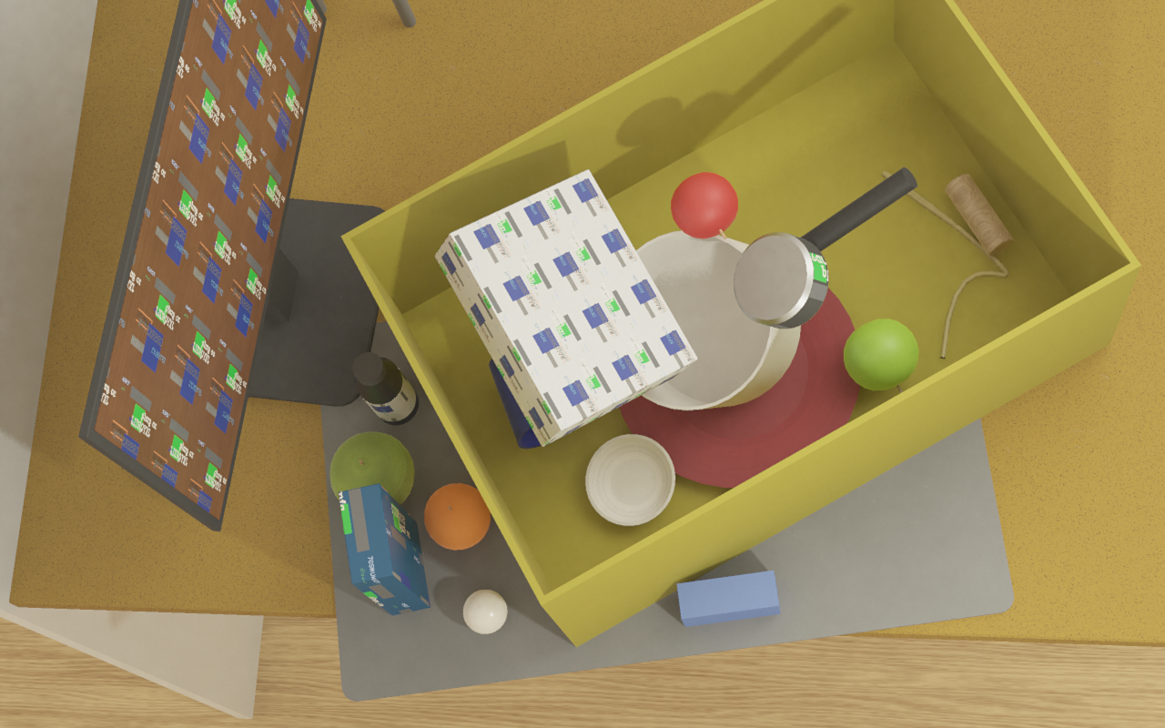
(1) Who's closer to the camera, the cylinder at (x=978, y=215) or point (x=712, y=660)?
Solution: the cylinder at (x=978, y=215)
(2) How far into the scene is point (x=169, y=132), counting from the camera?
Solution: roughly 1.62 m
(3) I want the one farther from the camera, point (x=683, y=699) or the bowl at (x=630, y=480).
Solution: point (x=683, y=699)
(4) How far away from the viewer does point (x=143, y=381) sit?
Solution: roughly 1.62 m
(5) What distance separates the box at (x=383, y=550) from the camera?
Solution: roughly 1.76 m
